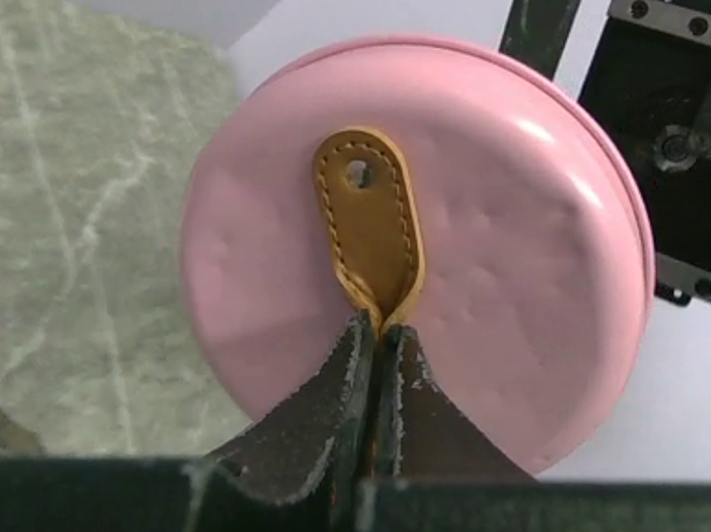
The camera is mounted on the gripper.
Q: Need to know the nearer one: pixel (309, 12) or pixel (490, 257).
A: Pixel (490, 257).
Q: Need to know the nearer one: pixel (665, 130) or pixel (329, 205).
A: Pixel (329, 205).
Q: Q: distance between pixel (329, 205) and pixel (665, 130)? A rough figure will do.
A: 6 inches.
